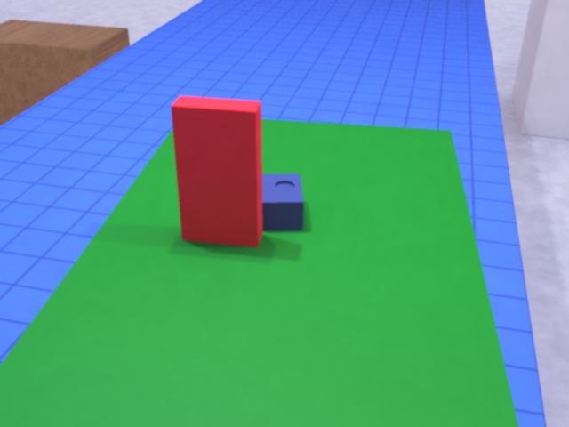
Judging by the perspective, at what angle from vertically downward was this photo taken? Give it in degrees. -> 60
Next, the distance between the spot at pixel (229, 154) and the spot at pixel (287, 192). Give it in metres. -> 0.101
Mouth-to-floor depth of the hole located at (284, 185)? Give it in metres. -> 0.003
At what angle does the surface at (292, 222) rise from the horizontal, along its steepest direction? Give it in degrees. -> 90
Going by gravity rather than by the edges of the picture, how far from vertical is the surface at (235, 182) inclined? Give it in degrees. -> 0
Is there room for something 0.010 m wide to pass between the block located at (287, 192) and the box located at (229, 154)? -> no
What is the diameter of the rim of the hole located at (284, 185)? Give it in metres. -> 0.022
